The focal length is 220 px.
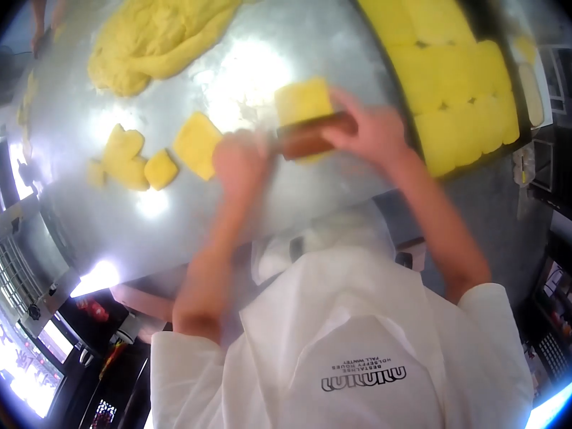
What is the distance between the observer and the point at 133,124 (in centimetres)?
37.1

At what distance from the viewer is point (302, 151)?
0.34 metres

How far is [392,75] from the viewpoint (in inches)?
12.03

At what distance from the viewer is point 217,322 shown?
30.8cm

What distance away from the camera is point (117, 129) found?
370mm

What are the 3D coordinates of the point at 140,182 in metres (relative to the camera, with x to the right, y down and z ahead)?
(-0.338, -0.071, 0.426)

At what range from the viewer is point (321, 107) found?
0.35 metres

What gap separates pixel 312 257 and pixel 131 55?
19.75 inches

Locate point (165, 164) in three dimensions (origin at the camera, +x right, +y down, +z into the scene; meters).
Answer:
(-0.238, -0.097, 0.380)

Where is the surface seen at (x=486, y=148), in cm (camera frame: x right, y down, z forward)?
(46.7, -15.0, 33.2)

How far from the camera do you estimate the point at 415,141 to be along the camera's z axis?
335 mm

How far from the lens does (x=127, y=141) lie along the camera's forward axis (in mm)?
383

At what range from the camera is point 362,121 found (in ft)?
0.95
